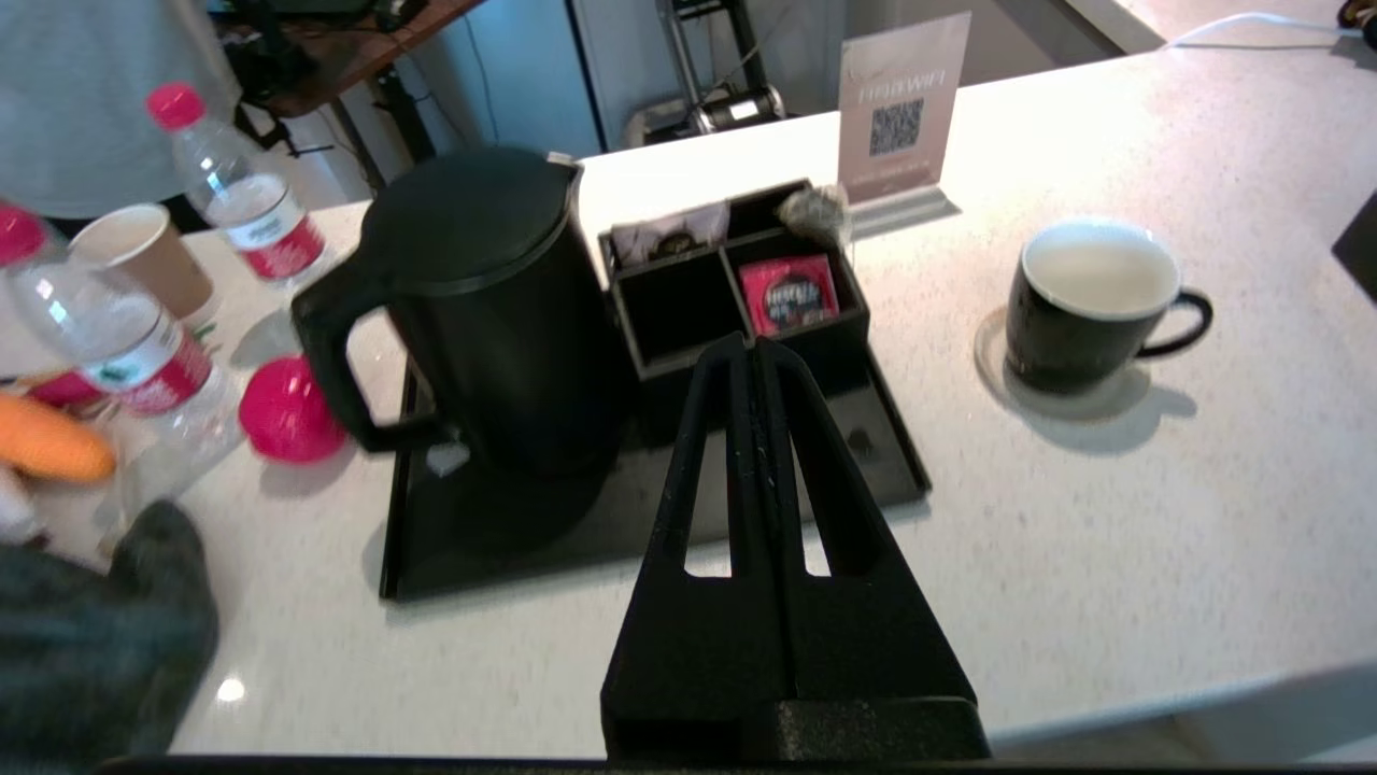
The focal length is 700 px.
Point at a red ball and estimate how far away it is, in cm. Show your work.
Pixel: (284, 416)
Opposite edges: (258, 367), (313, 464)
Size in the image = √((313 − 258)² + (464 − 367)²) = 112 px
True size ≈ 7.9 cm
Depth = focal length × true size / size in the image = 700 × 7.9 / 112 = 49.4 cm
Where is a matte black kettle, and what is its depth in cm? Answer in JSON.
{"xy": [484, 313], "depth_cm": 37.4}
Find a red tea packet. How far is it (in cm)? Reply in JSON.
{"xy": [790, 294], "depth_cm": 51.5}
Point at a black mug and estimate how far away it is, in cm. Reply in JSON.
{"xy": [1092, 306], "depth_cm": 42.6}
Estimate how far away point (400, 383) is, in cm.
56.9
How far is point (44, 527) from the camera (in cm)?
51.2
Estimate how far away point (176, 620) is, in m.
0.426
